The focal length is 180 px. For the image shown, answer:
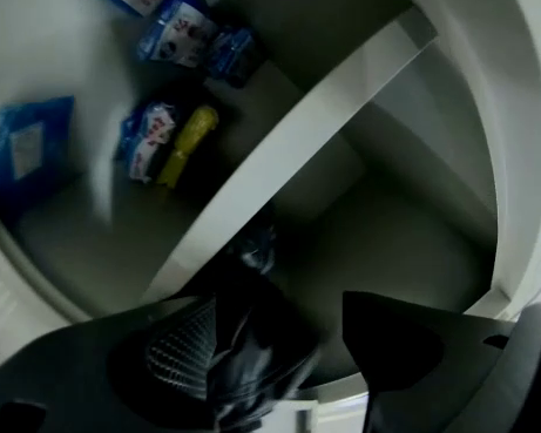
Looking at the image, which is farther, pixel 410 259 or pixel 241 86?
pixel 241 86

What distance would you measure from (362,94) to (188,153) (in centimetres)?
29.8

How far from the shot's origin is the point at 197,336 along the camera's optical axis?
65 mm

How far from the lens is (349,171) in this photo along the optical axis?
0.418 meters

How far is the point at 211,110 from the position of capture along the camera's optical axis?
25.4 centimetres

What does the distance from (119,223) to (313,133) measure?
274mm

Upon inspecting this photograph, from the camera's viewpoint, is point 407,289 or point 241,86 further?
point 241,86

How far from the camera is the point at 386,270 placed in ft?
0.718

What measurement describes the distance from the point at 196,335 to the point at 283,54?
344 millimetres

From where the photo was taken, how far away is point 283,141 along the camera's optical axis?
0.078 m

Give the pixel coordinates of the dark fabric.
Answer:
(250,349)

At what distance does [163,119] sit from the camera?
0.657 feet

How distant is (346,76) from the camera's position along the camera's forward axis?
0.063 m

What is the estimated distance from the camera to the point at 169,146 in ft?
0.866

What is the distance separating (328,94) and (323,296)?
0.978 ft

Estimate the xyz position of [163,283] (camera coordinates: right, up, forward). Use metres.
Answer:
(-0.079, -0.049, 0.117)

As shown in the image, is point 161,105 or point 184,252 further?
point 161,105

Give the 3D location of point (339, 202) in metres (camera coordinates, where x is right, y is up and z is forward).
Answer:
(0.180, 0.036, 0.439)
